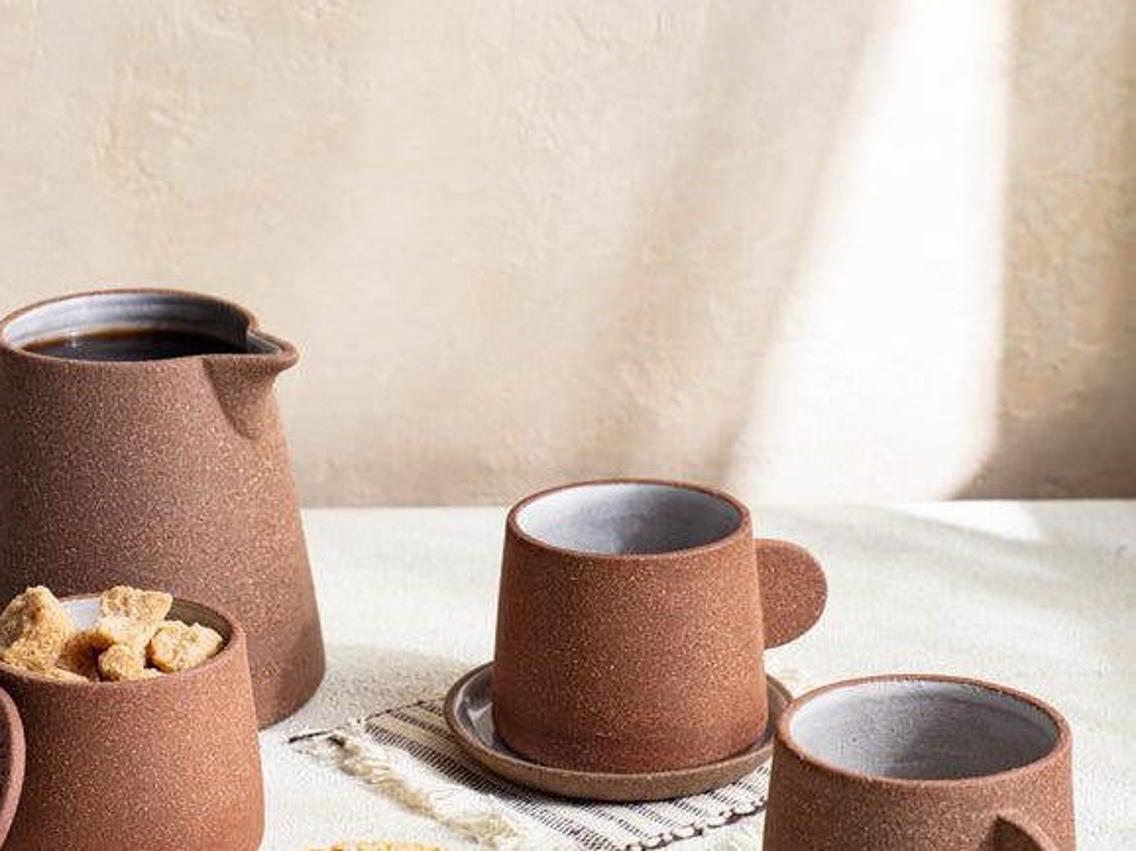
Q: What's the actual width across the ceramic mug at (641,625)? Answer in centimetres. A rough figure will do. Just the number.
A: 14
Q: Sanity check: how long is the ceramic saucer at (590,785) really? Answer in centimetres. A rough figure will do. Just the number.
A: 13
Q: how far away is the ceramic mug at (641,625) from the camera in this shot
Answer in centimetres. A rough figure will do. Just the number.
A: 130
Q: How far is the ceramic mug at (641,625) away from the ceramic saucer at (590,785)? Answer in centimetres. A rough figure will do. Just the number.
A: 7
